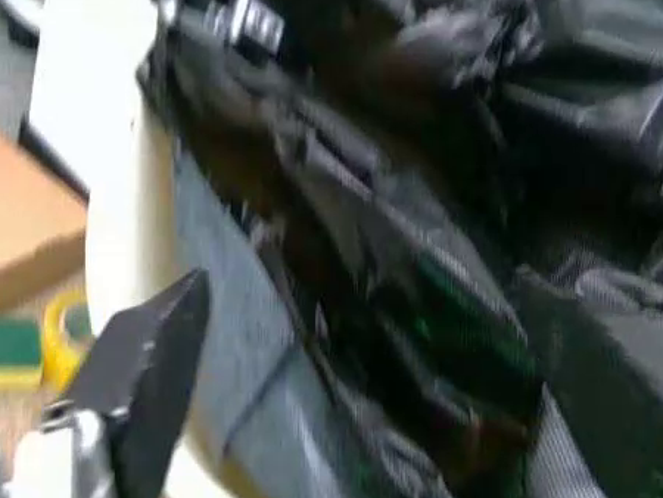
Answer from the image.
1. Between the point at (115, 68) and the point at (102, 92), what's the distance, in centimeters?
4.3 centimeters
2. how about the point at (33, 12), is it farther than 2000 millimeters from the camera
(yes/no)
no
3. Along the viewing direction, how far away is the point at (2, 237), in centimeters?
61.4 centimeters
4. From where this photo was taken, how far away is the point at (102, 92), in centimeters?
75.7 centimeters
